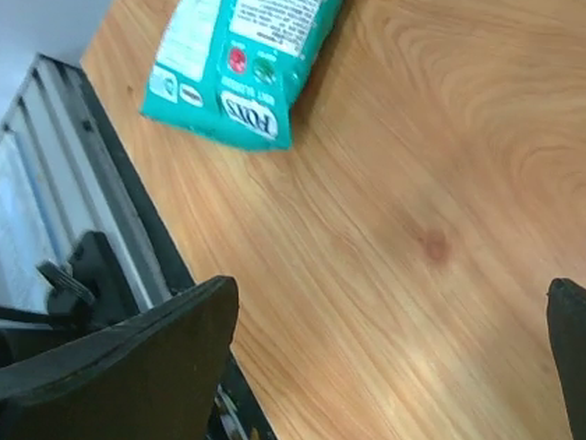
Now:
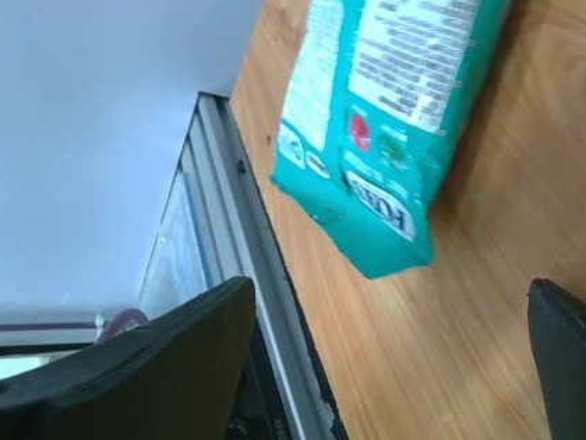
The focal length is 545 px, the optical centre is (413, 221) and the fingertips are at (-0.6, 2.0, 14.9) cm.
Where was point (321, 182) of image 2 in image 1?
[193, 109]
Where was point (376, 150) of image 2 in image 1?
[250, 71]
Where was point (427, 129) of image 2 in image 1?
[292, 53]
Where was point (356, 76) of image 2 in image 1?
[237, 20]
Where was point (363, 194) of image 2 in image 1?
[234, 109]
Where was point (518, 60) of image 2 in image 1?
[353, 19]
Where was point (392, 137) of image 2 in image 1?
[265, 59]
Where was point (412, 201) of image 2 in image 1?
[277, 105]
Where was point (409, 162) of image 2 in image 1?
[277, 76]
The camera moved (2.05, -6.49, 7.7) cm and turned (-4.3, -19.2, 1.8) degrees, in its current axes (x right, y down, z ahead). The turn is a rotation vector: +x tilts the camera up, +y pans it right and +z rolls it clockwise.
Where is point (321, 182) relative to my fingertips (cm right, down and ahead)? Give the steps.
In image 1: (193, 109)
Lens distortion: small
Without the rotation = (193, 109) rotated by (4.3, 19.2, -1.8) degrees = (381, 79)
Disparity in y = 79 - 182 = -103 px
Pixels from centre = 79 - 221 = -142 px
Depth = (focal length * move down - pixels from centre * move ahead) / disparity = (545 * (-6.49) - (-142) * 7.7) / (-103) = (-3537.05 - (-1093.4)) / (-103) = -2443.65 / (-103) = 23.7 cm
Right of the camera = (x - centre x) * depth / focal length = (321 - 413) * 23.7 / 545 = -4.0 cm
Down from the camera = (y - centre y) * depth / focal length = (182 - 221) * 23.7 / 545 = -1.7 cm
Offset = (right, down, depth) - fingertips = (-4.0, -1.7, 23.7) - (-0.6, 2.0, 14.9) = (-3.4, -3.7, 8.8) cm
Between the fingers? no
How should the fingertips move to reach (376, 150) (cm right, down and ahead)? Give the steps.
In image 1: (250, 71)
Lens distortion: small
Without the rotation = (250, 71) rotated by (4.3, 19.2, -1.8) degrees = (431, 36)
Disparity in y = 36 - 150 = -114 px
Pixels from centre = 36 - 221 = -185 px
Depth = (focal length * move down - pixels from centre * move ahead) / disparity = (545 * (-6.49) - (-185) * 7.7) / (-114) = (-3537.05 - (-1424.5)) / (-114) = -2112.55 / (-114) = 18.5 cm
Right of the camera = (x - centre x) * depth / focal length = (376 - 413) * 18.5 / 545 = -1.3 cm
Down from the camera = (y - centre y) * depth / focal length = (150 - 221) * 18.5 / 545 = -2.4 cm
Offset = (right, down, depth) - fingertips = (-1.3, -2.4, 18.5) - (-0.6, 2.0, 14.9) = (-0.7, -4.4, 3.6) cm
Between the fingers? no
